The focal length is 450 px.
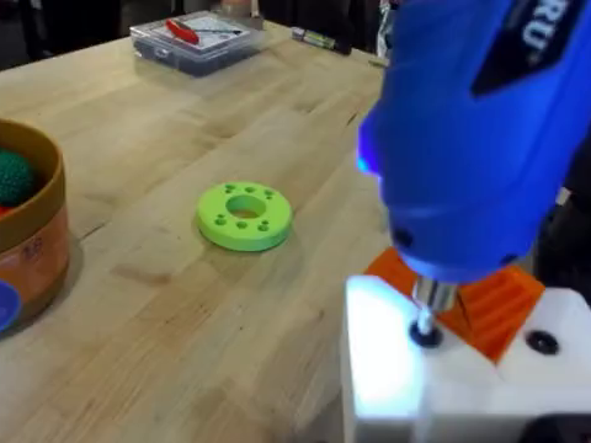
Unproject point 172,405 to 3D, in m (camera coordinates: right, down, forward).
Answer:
(-0.077, 0.117, 0.290)

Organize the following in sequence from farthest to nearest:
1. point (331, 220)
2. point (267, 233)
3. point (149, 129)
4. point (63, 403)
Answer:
point (149, 129), point (331, 220), point (267, 233), point (63, 403)

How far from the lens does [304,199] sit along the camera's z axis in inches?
19.32

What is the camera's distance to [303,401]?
30.3 centimetres

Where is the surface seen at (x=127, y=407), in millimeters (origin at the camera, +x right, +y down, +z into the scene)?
(-104, 116, 285)

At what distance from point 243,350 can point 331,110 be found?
45.8 centimetres

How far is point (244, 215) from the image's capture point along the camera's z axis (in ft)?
1.446

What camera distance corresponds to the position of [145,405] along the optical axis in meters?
0.287

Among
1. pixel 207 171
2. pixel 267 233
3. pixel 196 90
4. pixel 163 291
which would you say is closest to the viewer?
pixel 163 291

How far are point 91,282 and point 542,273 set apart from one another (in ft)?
1.377

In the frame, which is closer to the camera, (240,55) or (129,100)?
(129,100)

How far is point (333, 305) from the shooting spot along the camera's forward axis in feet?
1.228

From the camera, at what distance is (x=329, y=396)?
30.8 centimetres

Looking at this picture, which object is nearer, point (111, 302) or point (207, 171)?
point (111, 302)

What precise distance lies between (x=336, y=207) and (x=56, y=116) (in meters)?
0.350

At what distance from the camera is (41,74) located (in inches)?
24.89

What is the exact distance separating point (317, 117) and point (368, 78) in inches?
9.15

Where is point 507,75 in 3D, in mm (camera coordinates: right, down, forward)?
(38, -26, 79)

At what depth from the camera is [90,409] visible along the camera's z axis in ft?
0.923

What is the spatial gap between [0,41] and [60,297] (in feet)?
9.966

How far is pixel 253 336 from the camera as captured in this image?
13.38 inches

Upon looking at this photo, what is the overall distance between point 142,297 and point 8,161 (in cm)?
13.0

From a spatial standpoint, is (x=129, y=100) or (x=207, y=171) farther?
(x=129, y=100)
